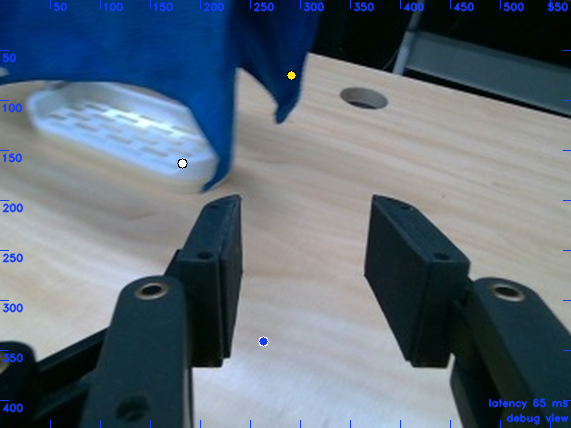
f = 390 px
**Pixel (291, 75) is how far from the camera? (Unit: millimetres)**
222mm

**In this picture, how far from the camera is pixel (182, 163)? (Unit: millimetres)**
249mm

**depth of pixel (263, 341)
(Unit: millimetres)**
187mm

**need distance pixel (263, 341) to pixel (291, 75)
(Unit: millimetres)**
146mm

